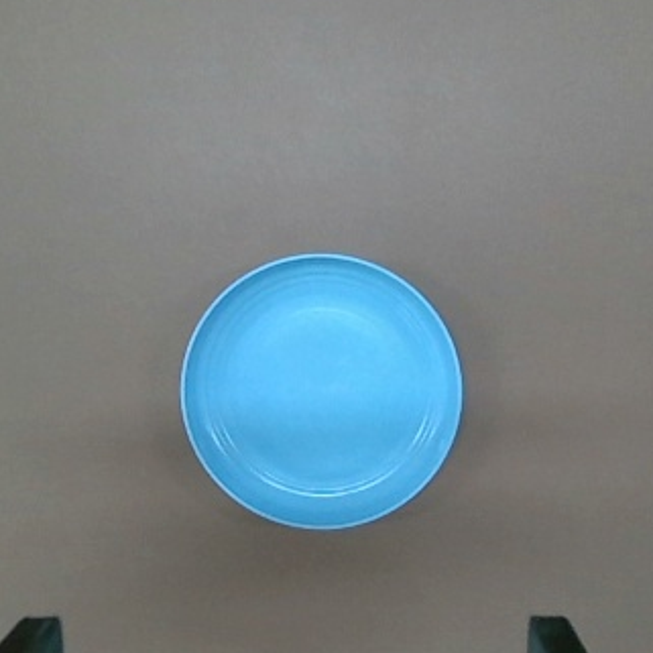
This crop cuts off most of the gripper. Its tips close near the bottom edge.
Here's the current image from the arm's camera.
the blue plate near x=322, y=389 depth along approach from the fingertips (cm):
41.1
